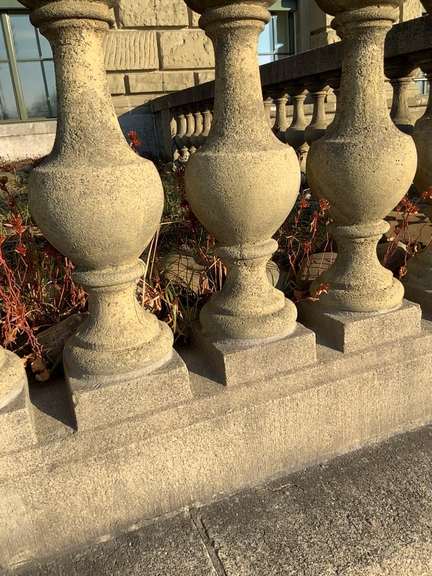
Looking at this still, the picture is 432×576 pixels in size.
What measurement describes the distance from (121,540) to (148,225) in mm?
515

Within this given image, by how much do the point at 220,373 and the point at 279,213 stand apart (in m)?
0.30

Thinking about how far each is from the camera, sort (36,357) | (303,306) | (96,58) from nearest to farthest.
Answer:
(96,58) → (36,357) → (303,306)

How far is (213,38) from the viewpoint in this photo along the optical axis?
75cm

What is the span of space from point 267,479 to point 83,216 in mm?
587

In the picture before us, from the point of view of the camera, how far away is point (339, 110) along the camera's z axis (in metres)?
0.92

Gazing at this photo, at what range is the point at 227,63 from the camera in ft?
2.51

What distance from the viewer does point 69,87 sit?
677 millimetres

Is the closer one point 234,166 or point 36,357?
point 234,166

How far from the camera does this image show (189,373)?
34.0 inches

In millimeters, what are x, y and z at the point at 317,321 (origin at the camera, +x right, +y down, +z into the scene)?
(213, 83, 994)

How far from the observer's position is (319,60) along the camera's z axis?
9.94ft

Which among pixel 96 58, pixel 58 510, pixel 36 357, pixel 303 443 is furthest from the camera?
pixel 303 443

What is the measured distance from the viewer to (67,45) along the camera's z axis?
0.66m

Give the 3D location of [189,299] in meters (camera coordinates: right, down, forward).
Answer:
(-0.06, 0.04, 1.02)

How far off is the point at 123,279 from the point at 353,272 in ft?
1.52

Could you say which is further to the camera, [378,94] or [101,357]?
[378,94]

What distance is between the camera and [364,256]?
3.18ft

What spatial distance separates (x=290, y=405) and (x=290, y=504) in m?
0.17

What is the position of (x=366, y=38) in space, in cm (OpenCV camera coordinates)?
(27, -43, 84)

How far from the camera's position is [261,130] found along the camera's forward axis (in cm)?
78

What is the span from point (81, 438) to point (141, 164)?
0.44 m
